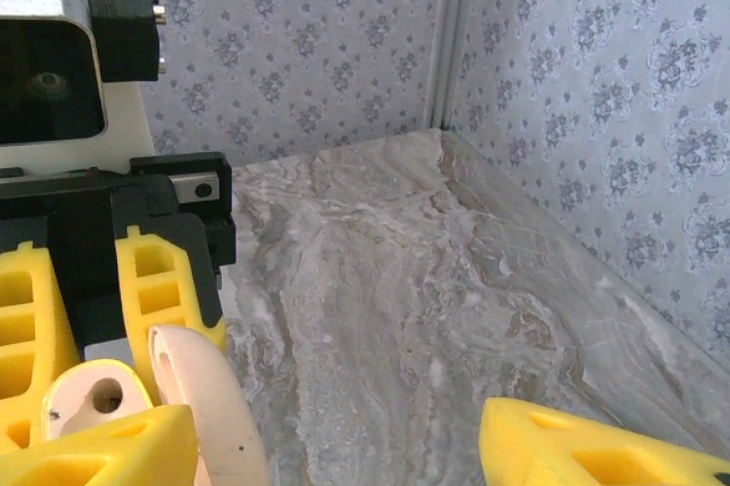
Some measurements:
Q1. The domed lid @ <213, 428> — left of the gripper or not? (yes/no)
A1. yes

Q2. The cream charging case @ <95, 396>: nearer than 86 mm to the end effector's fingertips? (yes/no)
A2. yes

